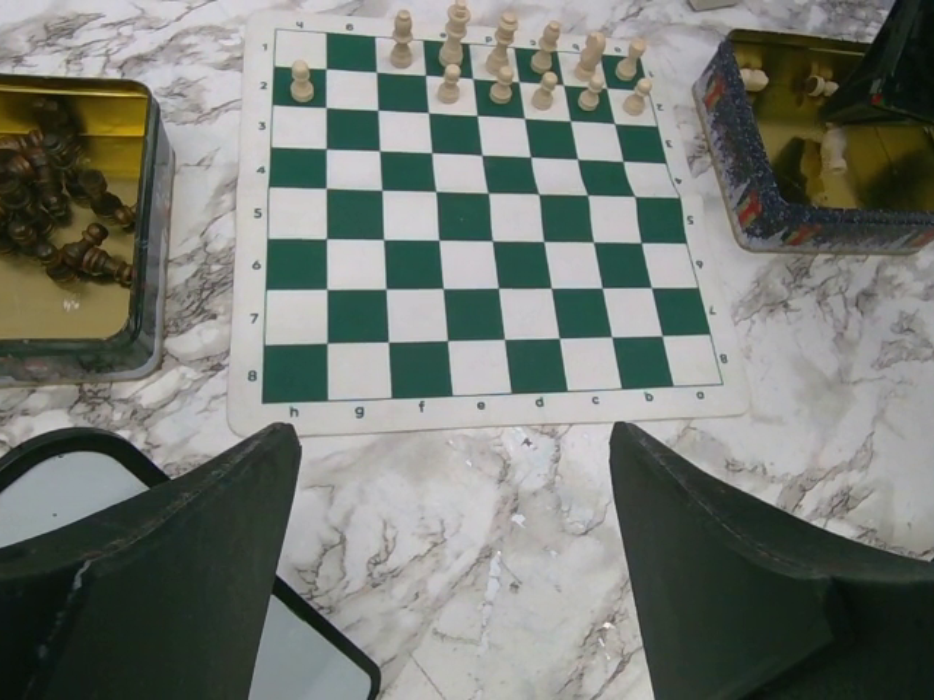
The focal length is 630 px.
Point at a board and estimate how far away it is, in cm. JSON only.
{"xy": [475, 290], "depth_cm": 41.8}
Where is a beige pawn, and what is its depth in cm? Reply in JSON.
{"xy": [543, 95], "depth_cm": 48.5}
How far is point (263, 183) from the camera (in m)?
0.419
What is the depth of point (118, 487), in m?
0.177
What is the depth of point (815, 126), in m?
0.547
